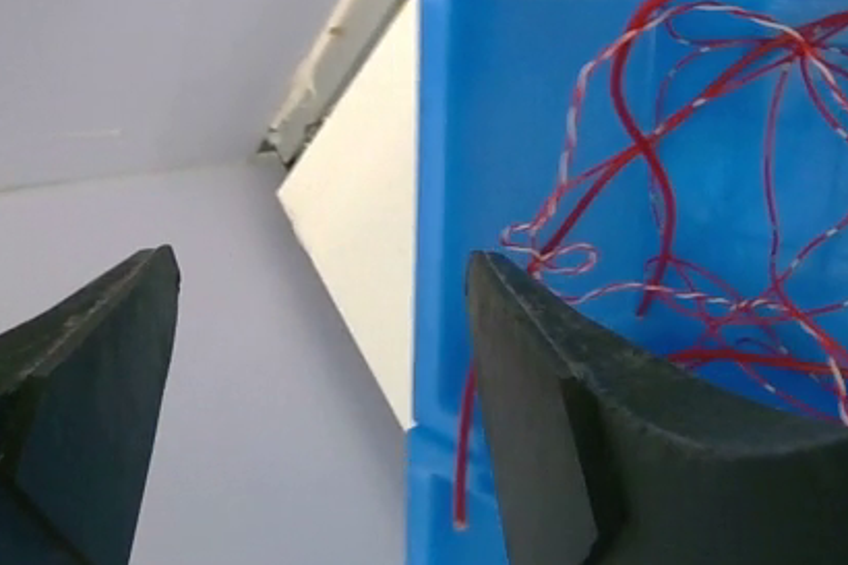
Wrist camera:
Is the blue bin at [443, 205] on the left or right of the gripper as seen in the photo?
(A) left
(B) right
Answer:
(B)
How far to go forward till I'm level with the blue bin at [443, 205]?
(A) 4.2 cm
(B) 6.3 cm
Answer:
(B)
